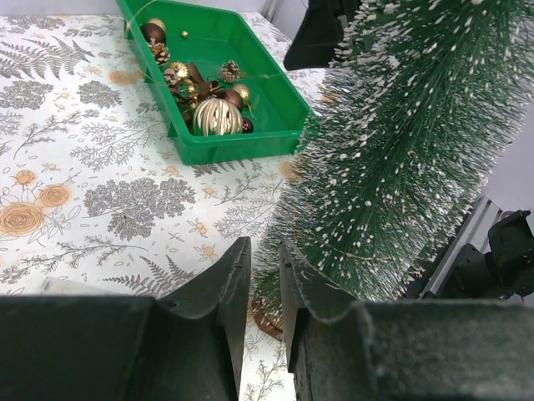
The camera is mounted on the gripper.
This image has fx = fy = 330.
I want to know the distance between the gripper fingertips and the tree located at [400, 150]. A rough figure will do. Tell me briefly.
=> It measures 8cm.
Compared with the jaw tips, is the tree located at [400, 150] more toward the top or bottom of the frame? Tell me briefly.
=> The tree located at [400, 150] is nearer the top of the frame than the jaw tips.
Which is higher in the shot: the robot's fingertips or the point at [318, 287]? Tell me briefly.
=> In the shot, the robot's fingertips appear higher than the point at [318, 287].
